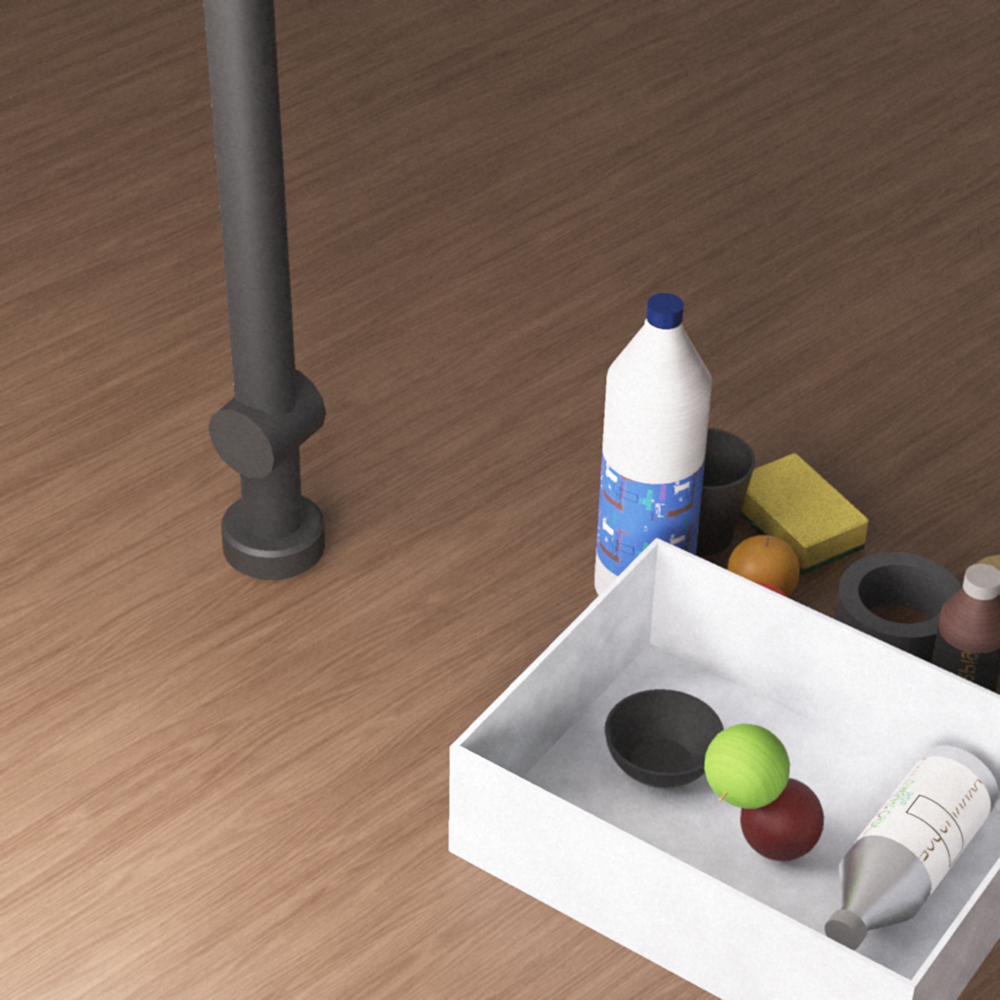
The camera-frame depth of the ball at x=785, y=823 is 1.95 m.
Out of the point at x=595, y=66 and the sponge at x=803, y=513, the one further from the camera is the point at x=595, y=66.
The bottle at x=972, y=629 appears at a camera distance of 2.04 m.
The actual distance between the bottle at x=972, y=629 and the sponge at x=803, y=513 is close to 0.27 m.
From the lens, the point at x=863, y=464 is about 2.38 m away.
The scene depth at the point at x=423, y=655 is 2.17 m.
